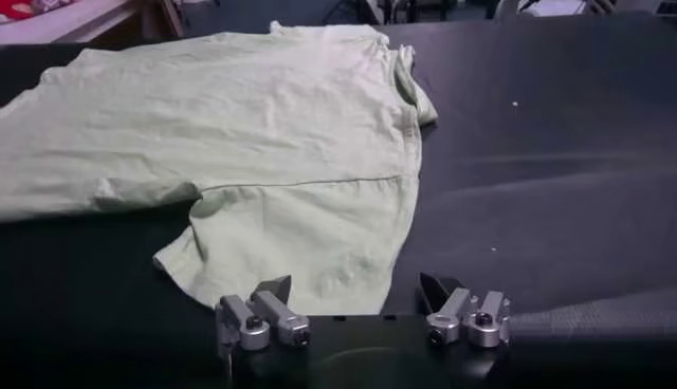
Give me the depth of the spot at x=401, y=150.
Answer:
Around 34.0cm
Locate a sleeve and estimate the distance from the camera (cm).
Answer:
x=300, y=248, 26.3cm
